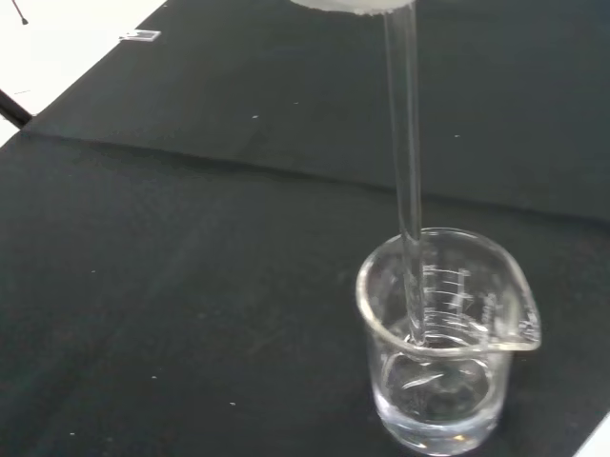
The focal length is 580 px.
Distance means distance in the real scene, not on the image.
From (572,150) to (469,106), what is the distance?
0.305 feet

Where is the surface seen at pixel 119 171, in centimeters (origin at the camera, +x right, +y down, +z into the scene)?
(-15.8, -4.9, 49.1)

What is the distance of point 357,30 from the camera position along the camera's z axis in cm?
60.3

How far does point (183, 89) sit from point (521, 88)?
1.020ft

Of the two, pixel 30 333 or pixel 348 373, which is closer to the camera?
pixel 348 373

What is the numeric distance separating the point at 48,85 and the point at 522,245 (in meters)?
2.133

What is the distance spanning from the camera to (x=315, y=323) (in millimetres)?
356

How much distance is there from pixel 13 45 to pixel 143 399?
250.4 cm

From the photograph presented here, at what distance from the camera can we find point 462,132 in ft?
1.522

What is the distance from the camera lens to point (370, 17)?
618 millimetres

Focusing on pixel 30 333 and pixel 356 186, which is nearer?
pixel 30 333

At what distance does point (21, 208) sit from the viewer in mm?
475

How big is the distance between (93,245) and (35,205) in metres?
0.082

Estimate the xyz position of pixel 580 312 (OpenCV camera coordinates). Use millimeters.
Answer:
(156, 48, 336)

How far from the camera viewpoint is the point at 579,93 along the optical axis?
0.477 meters

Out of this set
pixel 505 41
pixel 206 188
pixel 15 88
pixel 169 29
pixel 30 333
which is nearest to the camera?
pixel 30 333

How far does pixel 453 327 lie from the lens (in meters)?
0.293

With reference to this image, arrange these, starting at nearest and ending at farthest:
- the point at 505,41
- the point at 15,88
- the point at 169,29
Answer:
the point at 505,41
the point at 169,29
the point at 15,88

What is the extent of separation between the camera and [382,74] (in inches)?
21.21

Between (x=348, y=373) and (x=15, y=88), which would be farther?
(x=15, y=88)

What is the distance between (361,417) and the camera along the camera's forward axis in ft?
1.016

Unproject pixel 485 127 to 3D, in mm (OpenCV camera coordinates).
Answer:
(141, -82, 465)

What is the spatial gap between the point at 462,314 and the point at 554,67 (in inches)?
12.47
